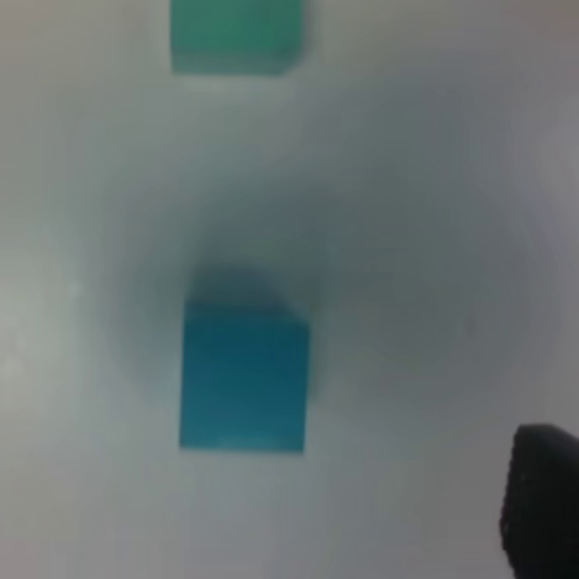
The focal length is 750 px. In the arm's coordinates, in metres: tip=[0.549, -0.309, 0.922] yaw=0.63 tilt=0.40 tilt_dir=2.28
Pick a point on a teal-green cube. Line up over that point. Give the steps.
Teal-green cube: pixel (237, 30)
Where the gripper would land: (192, 378)
Error right in the picture ≈ 0.013 m
Error up in the picture ≈ 0.108 m
Picture right, in the arm's axes = (cos(yaw), sin(yaw)) = (cos(0.63), sin(0.63)) = (0.808, 0.589)
Picture up, in the arm's axes = (-sin(yaw), cos(yaw)) = (-0.589, 0.808)
Move = error right × picture right + error up × picture up = 0.013 × (0.808, 0.589) + 0.108 × (-0.589, 0.808) = (-0.053, 0.095) m
Goal = tip + move = (0.549, -0.309) + (-0.053, 0.095) = (0.496, -0.214) m
Length of the move = √((-0.053)² + 0.095²) = 0.109 m
Lined up to begin with (within 0.02 m)? 0.109 ≥ 0.02, so no
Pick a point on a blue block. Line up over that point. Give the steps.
Blue block: pixel (246, 356)
Where the gripper would land: (192, 378)
Error right in the picture ≈ 0.018 m
Error up in the picture ≈ 0.007 m
Picture right, in the arm's axes = (cos(yaw), sin(yaw)) = (cos(0.63), sin(0.63)) = (0.808, 0.589)
Picture up, in the arm's axes = (-sin(yaw), cos(yaw)) = (-0.589, 0.808)
Move = error right × picture right + error up × picture up = 0.018 × (0.808, 0.589) + 0.007 × (-0.589, 0.808) = (0.010, 0.016) m
Goal = tip + move = (0.549, -0.309) + (0.010, 0.016) = (0.559, -0.293) m
Length of the move = √(0.010² + 0.016²) = 0.019 m
Lined up to begin with (within 0.02 m)? 0.019 < 0.02, so yes
